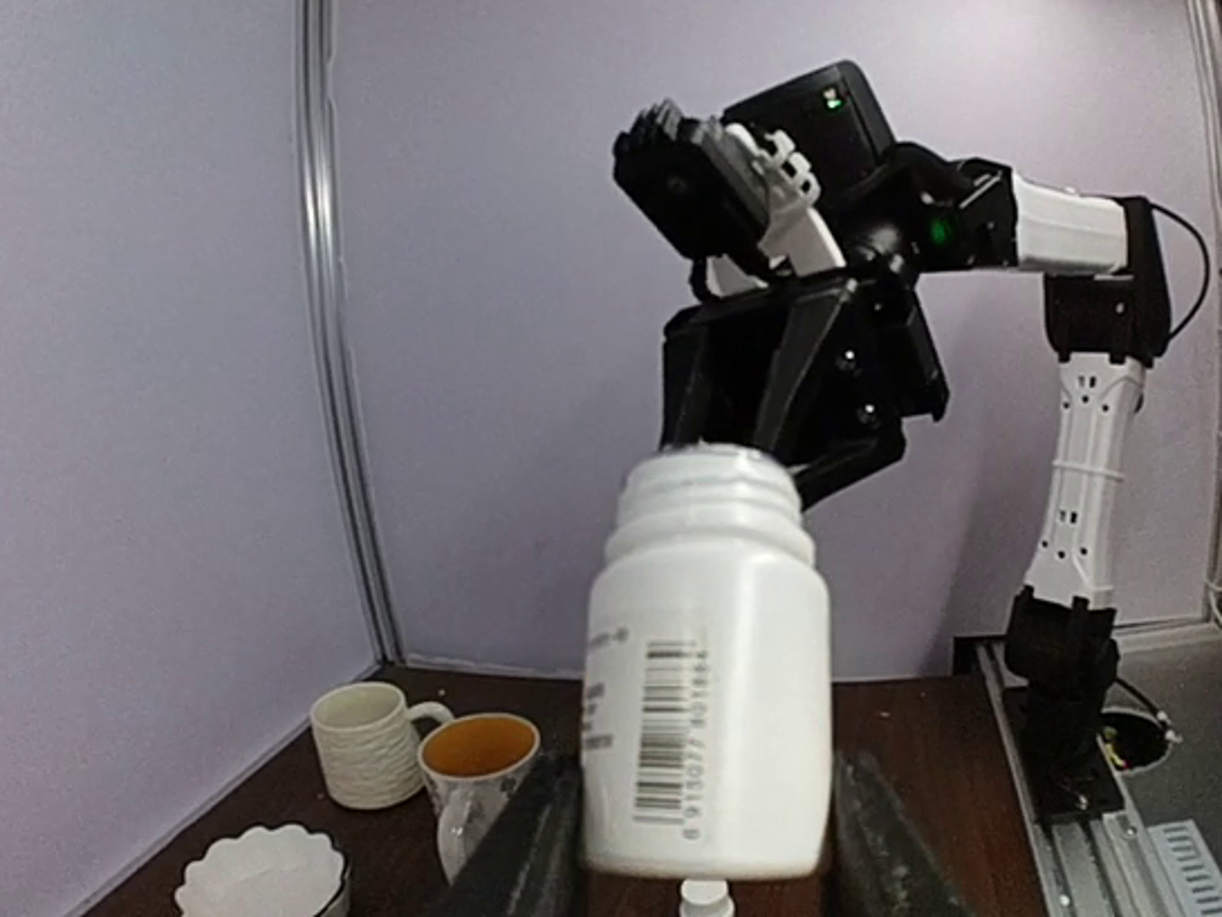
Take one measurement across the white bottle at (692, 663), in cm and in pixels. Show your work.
Actual span: about 3.0 cm
Edge pixels: (588, 663), (828, 663)
Apparent span = 828 - 588 = 240 px
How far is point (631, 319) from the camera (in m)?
0.79
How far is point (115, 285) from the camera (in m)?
0.55
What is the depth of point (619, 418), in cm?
81.1
